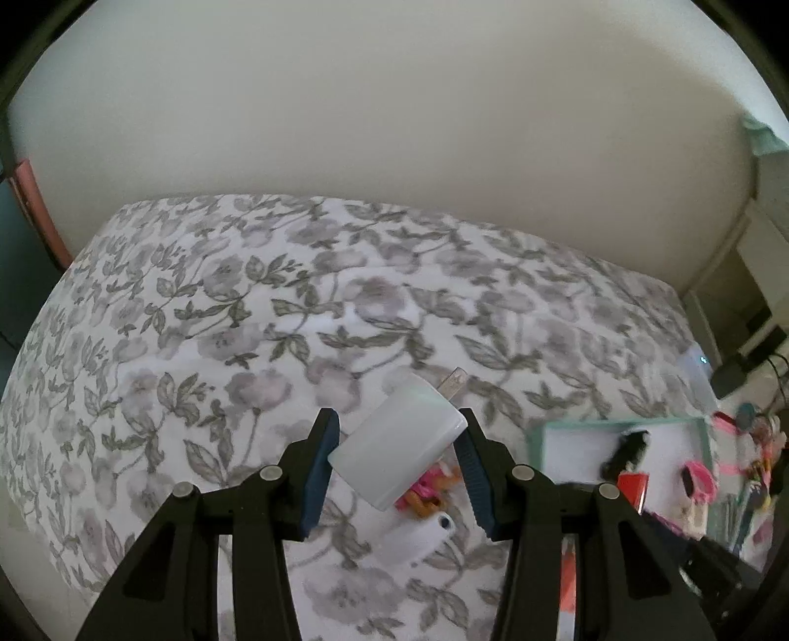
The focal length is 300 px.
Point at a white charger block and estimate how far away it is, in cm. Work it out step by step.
Location: (407, 432)
Endpoints: (370, 414), (426, 470)
Size in the image = √((426 - 370)² + (470 - 414)²) = 79 px
Physical size ≈ 2.5 cm
Distance from the camera = focal length · physical size / size in the image = 300 · 2.5 / 79 = 9.5 cm
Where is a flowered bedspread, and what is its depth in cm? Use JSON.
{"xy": [193, 343], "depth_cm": 28.0}
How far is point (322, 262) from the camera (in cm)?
36.2
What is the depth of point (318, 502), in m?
0.077
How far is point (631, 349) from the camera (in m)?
0.316
